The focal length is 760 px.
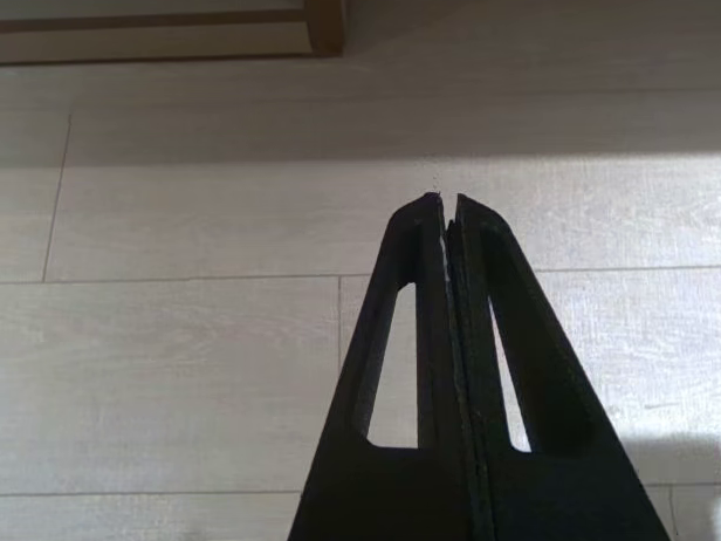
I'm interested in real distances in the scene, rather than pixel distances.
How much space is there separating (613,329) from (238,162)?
402mm

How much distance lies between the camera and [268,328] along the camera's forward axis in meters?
0.715

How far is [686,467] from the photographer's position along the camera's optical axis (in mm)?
651

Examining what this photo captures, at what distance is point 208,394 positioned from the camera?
27.39 inches

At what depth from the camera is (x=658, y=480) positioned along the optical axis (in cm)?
64.8

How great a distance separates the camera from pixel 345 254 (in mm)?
736

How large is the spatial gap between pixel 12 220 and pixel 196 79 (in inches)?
9.33

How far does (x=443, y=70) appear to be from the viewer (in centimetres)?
80.1

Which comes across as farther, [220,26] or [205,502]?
[220,26]

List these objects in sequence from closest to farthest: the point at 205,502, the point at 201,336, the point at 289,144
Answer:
the point at 205,502, the point at 201,336, the point at 289,144

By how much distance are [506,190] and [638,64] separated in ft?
0.676

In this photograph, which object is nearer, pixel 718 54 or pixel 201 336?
pixel 201 336

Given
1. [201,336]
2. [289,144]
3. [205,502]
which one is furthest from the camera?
[289,144]

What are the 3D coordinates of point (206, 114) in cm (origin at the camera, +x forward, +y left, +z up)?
(79.9, 16.0, 16.5)

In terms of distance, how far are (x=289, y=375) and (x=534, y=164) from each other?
318mm

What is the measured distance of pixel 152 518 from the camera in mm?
660

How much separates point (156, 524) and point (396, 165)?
1.312ft

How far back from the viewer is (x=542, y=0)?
0.823m

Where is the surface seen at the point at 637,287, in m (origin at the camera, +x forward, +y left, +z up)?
(0.708, -0.260, -0.015)

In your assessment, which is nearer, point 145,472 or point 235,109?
point 145,472

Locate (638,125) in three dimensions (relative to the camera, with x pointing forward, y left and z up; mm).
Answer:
(766, -284, 148)

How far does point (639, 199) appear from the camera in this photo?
2.420 feet

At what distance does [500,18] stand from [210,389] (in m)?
0.494
